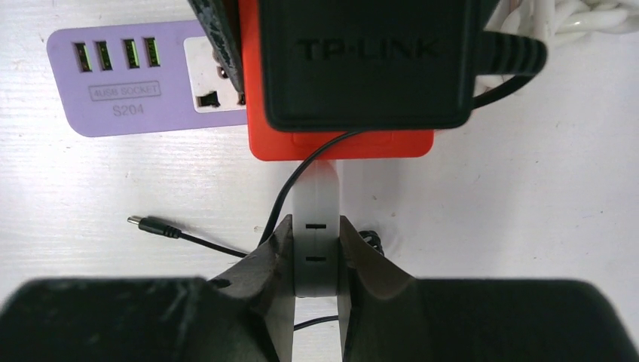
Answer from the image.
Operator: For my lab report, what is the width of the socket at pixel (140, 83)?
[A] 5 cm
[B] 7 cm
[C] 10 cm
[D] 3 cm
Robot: [A]
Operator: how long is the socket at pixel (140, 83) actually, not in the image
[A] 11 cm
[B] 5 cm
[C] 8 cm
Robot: [C]
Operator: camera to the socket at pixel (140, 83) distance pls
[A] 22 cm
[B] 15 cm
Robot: [B]
